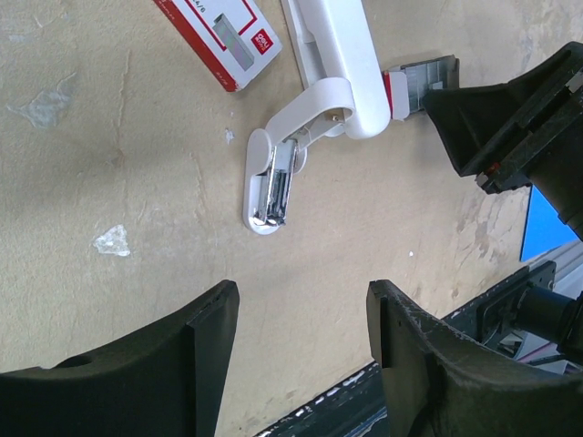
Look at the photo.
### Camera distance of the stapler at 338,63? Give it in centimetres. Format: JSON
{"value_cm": 21}

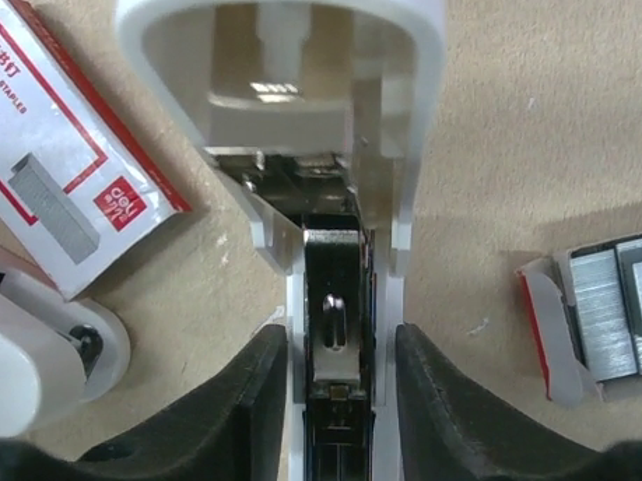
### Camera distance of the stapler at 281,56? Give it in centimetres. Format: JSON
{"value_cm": 5}

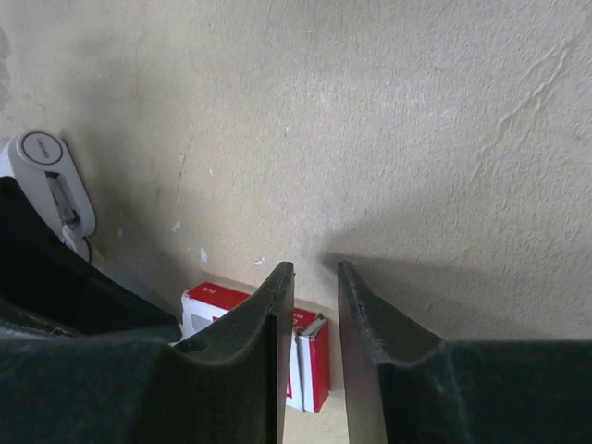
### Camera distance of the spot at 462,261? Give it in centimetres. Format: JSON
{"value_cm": 12}

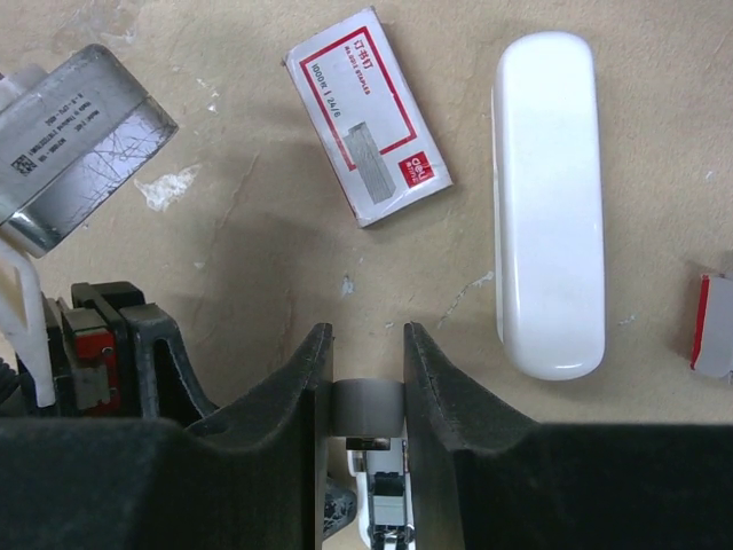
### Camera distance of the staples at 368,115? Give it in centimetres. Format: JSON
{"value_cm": 18}

